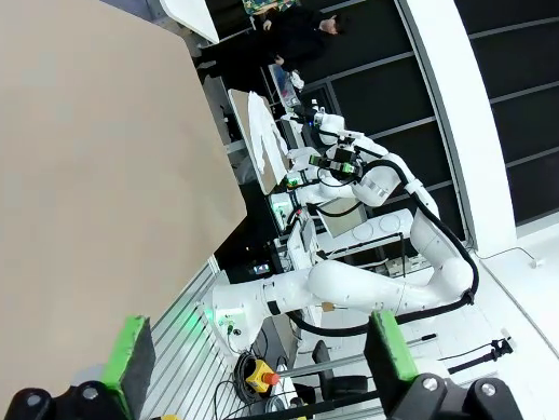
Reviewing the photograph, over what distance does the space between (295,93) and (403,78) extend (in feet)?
4.13

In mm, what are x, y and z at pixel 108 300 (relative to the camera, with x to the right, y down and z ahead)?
(-225, 120, 474)

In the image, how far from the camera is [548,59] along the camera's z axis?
3.54 meters

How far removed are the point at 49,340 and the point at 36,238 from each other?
116mm

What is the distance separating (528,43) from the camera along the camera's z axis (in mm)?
3547

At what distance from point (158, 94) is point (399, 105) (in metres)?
3.95

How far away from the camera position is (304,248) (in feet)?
8.19

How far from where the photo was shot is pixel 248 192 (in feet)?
6.66

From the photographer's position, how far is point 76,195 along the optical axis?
1.551 feet

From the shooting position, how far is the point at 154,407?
2.259ft

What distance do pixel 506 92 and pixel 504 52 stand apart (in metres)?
0.46

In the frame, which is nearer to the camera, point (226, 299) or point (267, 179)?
point (226, 299)

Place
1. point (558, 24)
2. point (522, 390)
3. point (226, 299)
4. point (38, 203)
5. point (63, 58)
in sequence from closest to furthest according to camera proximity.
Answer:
1. point (38, 203)
2. point (63, 58)
3. point (226, 299)
4. point (522, 390)
5. point (558, 24)

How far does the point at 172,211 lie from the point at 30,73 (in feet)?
1.24

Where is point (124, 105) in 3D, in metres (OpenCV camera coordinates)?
(-0.282, -0.193, 0.662)

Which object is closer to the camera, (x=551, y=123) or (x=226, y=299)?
(x=226, y=299)

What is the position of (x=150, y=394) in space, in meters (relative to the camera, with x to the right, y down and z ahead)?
(-0.254, 0.369, 0.693)

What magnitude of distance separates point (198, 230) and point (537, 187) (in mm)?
4531

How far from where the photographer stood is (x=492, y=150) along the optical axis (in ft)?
12.94

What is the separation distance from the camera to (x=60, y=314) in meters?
0.38

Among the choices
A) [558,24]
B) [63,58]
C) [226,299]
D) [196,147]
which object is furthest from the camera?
[558,24]

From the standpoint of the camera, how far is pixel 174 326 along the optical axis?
86.6 centimetres

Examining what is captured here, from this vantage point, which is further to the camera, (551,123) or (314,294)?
(551,123)
